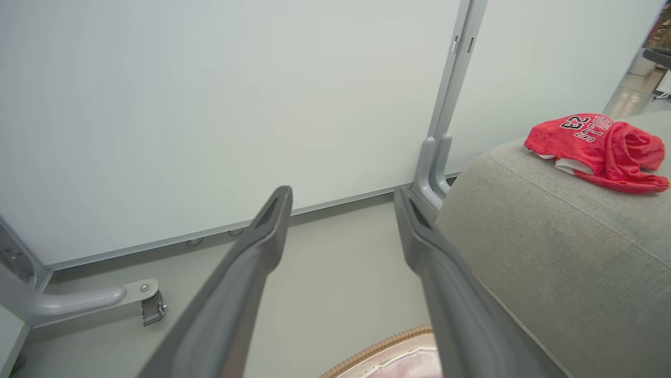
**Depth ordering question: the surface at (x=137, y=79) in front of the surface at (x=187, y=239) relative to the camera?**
yes

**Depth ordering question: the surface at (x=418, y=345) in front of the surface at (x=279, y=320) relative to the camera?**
yes

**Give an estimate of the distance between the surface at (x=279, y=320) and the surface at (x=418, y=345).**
29.9 cm

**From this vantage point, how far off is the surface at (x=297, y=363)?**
49.8 cm

